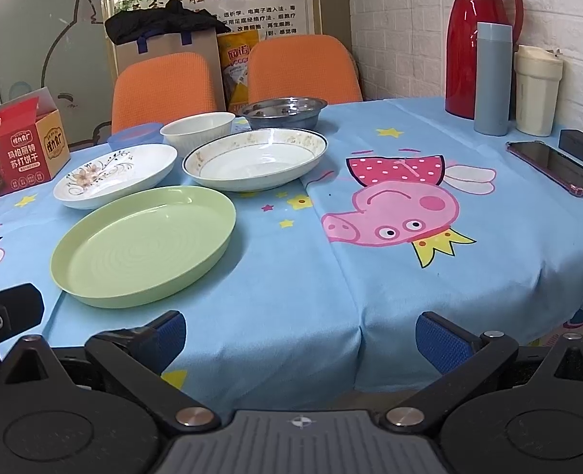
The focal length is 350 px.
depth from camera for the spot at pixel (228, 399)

213 mm

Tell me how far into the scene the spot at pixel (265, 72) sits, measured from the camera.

1051 mm

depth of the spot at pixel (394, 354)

218 mm

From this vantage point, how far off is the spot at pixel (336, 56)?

1072 mm

